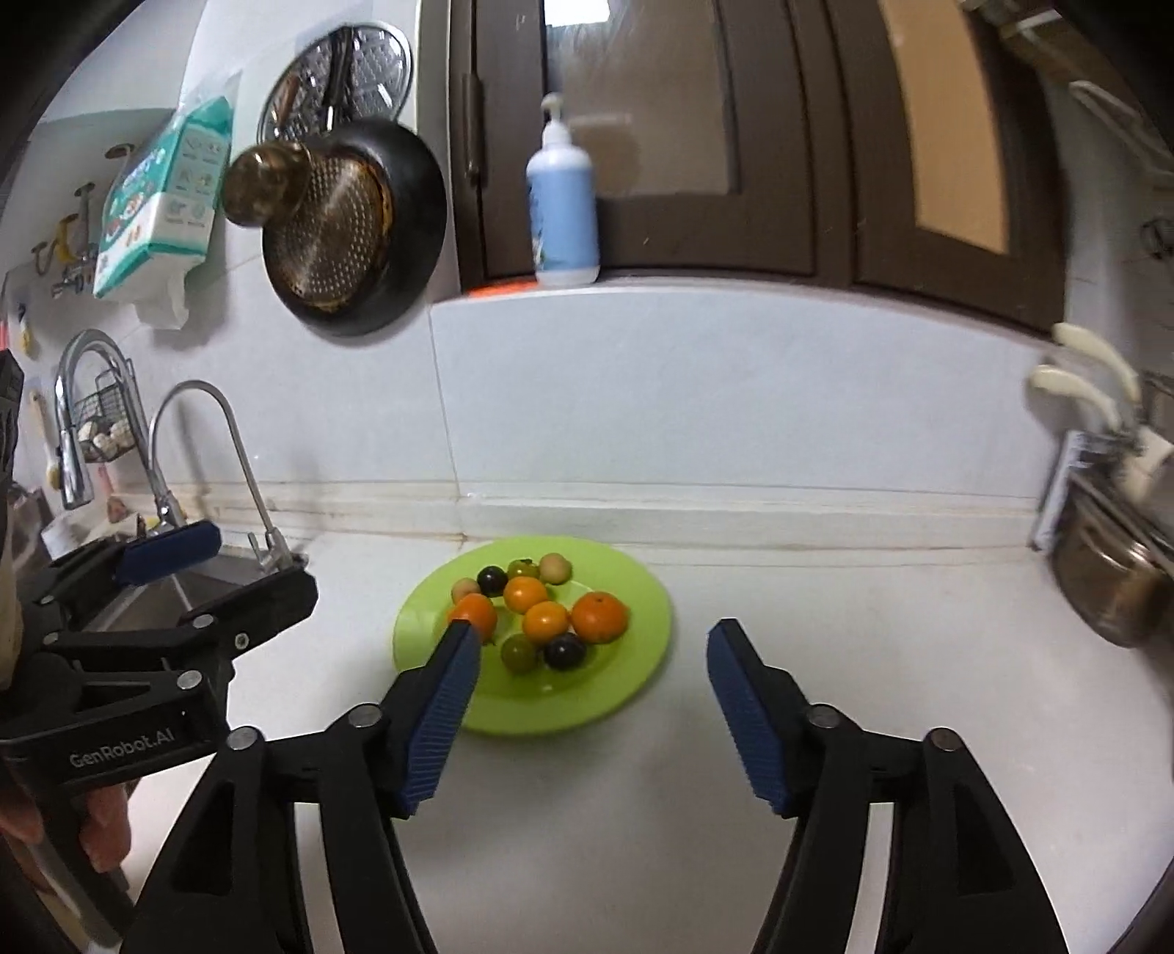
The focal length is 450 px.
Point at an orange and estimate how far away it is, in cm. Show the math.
Location: (596, 617)
Edges: (570, 617), (627, 617)
Size in the image = 627 - 570 = 57 px
Real size: about 4.2 cm
Depth = focal length * real size / size in the image = 450 * 4.2 / 57 = 33.2 cm
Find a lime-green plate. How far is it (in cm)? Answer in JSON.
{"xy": [544, 700], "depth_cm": 27.8}
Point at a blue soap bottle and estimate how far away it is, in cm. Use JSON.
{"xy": [564, 230], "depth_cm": 33.0}
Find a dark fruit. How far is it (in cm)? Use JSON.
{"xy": [491, 581], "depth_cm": 37.3}
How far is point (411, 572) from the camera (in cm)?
42.6
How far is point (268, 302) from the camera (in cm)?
37.6
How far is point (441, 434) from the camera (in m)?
0.435
